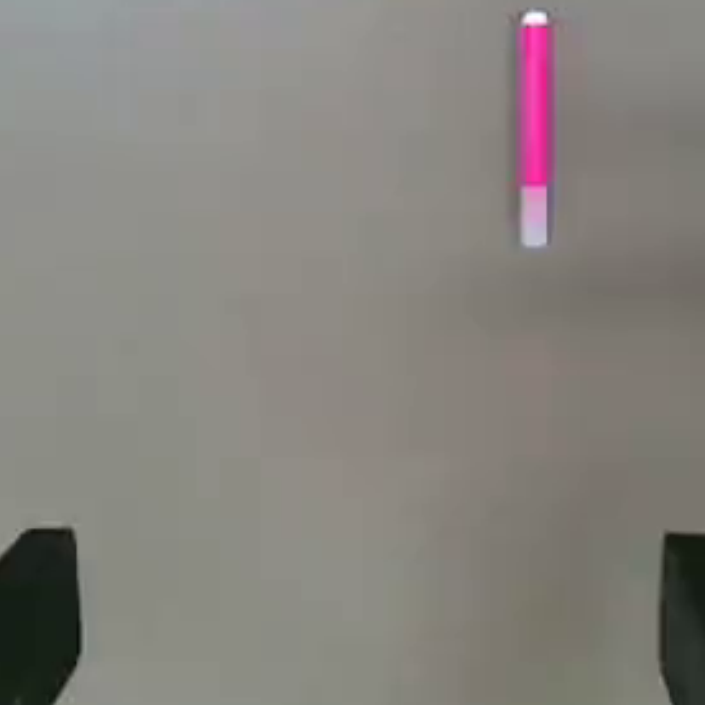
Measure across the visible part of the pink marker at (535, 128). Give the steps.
Physical size ≈ 13.3 cm
Edge pixels: (535, 11), (535, 246)
Size in pixels = 246 - 11 = 235 px
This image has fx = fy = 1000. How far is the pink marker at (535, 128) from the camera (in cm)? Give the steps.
Depth = focal length · physical size / size in pixels = 1000 · 13.3 / 235 = 56.6 cm
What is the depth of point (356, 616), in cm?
63.8
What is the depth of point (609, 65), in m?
0.56
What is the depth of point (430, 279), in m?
0.59
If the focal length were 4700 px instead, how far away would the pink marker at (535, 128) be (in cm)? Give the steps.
Depth = focal length · physical size / size in pixels = 4700 · 13.3 / 235 = 266.0 cm
